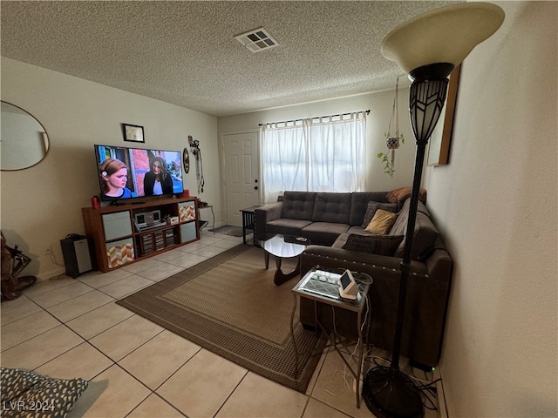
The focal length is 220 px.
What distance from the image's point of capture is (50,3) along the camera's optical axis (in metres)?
1.49

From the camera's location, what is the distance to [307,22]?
67.6 inches

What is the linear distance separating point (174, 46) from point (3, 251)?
2.49 meters

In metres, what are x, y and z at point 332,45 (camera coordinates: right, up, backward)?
(0.49, 1.50, -2.05)

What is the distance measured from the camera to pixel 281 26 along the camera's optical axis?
5.80ft

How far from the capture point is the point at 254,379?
1.33 meters

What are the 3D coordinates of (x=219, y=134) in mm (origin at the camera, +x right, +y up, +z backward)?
(-1300, 1622, -4844)

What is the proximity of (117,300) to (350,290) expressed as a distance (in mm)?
2206

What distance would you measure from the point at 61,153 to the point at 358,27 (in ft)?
11.2

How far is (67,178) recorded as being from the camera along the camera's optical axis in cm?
270

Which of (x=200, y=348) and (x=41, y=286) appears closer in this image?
(x=200, y=348)

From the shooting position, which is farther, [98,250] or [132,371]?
[98,250]

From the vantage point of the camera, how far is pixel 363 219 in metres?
3.25

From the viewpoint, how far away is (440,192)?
185 centimetres

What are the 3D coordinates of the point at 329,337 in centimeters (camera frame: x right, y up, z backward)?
(33, -84, -146)

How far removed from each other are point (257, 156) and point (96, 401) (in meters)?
3.92

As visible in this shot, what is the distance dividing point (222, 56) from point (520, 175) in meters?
2.46

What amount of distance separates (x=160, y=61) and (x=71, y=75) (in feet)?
4.11

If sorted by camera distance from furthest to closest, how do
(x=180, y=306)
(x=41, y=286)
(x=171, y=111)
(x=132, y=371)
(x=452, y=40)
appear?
(x=171, y=111) > (x=41, y=286) > (x=180, y=306) > (x=132, y=371) > (x=452, y=40)

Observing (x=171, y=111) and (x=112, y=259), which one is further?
(x=171, y=111)

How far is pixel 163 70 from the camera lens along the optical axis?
2.51 metres

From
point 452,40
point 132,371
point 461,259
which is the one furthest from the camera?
point 132,371

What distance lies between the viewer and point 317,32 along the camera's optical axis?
6.06ft
